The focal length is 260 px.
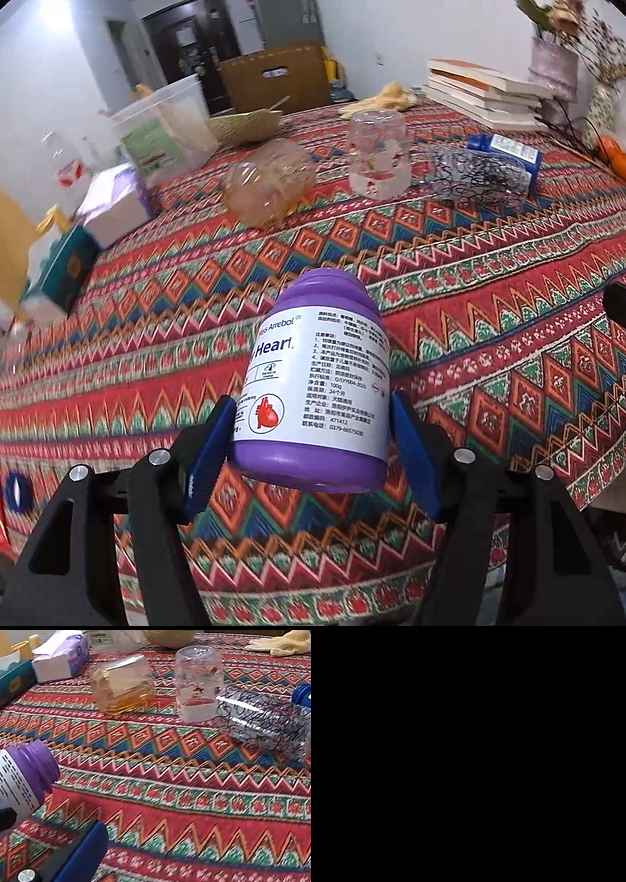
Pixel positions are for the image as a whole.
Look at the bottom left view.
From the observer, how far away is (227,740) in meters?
0.31

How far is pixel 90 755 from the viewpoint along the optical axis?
1.101 ft

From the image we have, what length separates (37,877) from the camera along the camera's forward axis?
77 millimetres

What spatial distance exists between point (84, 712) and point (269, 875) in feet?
1.18

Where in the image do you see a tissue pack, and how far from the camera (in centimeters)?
(60, 659), 51.8 centimeters

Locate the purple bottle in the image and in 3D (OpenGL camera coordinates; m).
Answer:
(3, 782), at (-0.123, -0.022, -0.184)

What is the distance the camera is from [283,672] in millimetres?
438

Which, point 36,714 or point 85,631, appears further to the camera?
point 85,631

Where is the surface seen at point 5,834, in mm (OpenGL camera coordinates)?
(-127, -64, -182)

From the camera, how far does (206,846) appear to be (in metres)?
0.21

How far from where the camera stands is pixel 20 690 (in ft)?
1.75

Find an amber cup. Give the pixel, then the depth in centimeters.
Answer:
[121,684], 36.0 centimeters

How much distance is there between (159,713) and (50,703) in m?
0.23

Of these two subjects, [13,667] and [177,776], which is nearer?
[177,776]

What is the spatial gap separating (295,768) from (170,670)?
1.083ft

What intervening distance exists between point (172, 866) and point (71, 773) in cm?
17.5

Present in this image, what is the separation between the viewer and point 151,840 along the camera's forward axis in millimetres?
229

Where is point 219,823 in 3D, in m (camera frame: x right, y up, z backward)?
(0.057, -0.062, -0.230)

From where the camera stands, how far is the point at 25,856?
233mm

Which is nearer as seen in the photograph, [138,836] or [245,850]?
[245,850]
